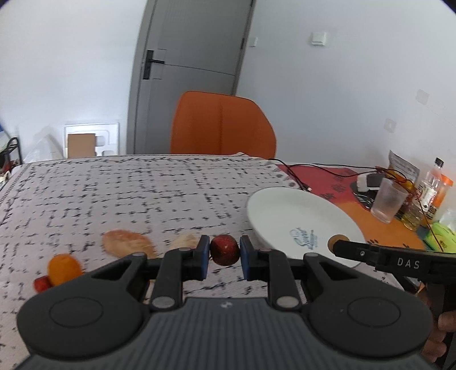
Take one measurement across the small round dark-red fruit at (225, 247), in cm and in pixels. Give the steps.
True size ≈ 2.1 cm
Edge pixels: (225, 234), (225, 266)
Size in the image = 266 − 234 = 32 px
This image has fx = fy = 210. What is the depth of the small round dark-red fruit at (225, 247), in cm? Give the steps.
Depth = focal length × true size ÷ size in the image = 210 × 2.1 ÷ 32 = 13.8 cm
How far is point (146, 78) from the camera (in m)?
1.348
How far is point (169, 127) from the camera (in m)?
1.632
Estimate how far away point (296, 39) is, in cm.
101.6
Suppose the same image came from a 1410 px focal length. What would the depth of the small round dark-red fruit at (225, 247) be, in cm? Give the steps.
Depth = focal length × true size ÷ size in the image = 1410 × 2.1 ÷ 32 = 92.5 cm
